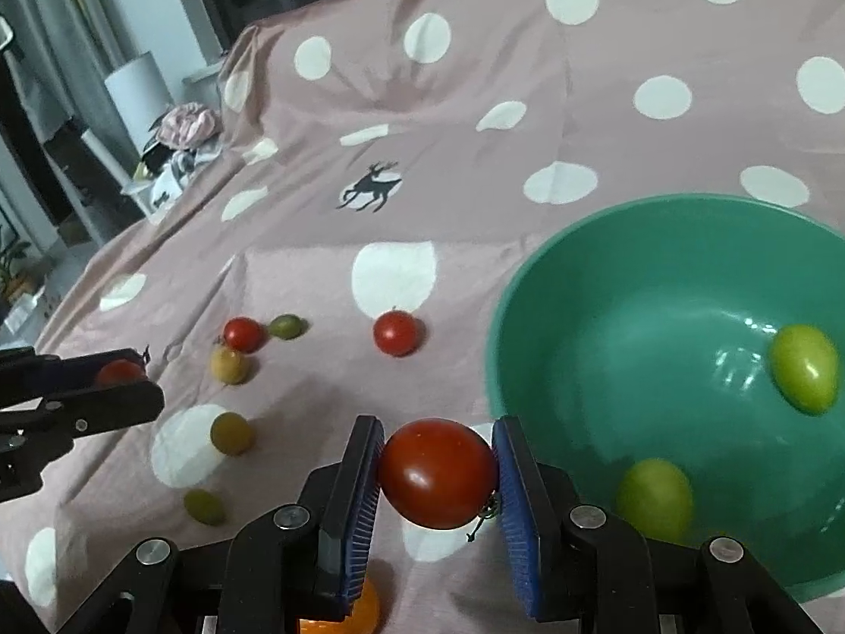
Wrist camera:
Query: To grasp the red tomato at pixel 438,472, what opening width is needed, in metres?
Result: About 0.028 m
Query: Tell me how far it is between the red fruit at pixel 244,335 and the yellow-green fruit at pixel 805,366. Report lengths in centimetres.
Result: About 36.6 cm
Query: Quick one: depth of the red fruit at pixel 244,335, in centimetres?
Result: About 33.6 cm
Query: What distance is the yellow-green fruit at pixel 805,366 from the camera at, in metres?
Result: About 0.179 m
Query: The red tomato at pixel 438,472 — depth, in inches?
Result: About 4.1 in
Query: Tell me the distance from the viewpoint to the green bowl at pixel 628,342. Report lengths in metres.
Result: About 0.250 m
